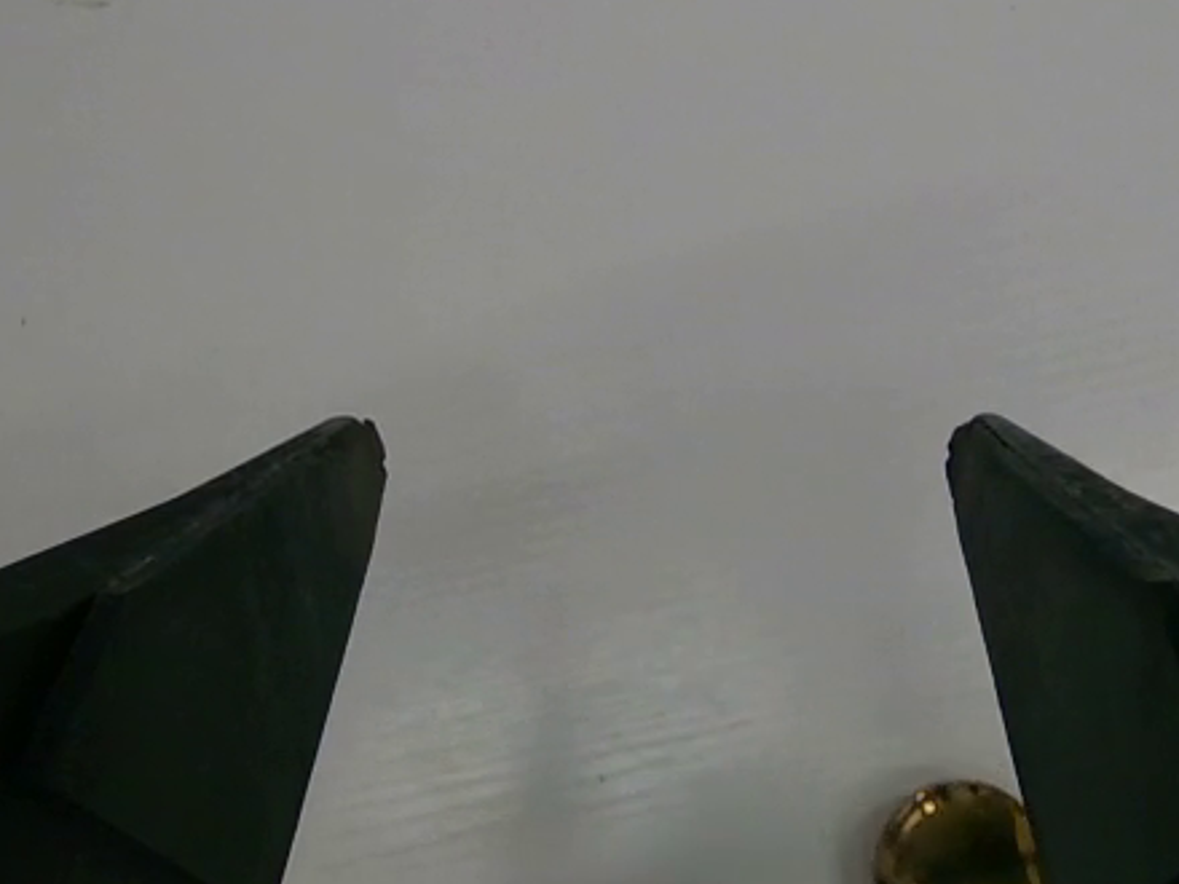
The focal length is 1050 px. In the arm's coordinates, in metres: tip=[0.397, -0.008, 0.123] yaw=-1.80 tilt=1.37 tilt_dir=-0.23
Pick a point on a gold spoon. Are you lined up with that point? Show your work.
Gold spoon: at (955, 853)
Spot straight below the gripper: (693, 602)
Gap right in the image ≈ 0.053 m
Gap up in the image ≈ -0.053 m
Image right, in the arm's axes = (cos(yaw), sin(yaw)) = (cos(-1.80), sin(-1.80)) = (-0.227, -0.974)
Image up, in the arm's axes = (-sin(yaw), cos(yaw)) = (0.974, -0.227)
Move = gap right × image right + gap up × image up = 0.053 × (-0.227, -0.974) + (-0.053) × (0.974, -0.227) = (-0.064, -0.040) m
Goal = tip + move = (0.397, -0.008) + (-0.064, -0.040) = (0.333, -0.048) m
Length of the move = √((-0.064)² + (-0.040)²) = 0.075 m
Lined up (within 0.02 m)? 0.075 ≥ 0.02, so no
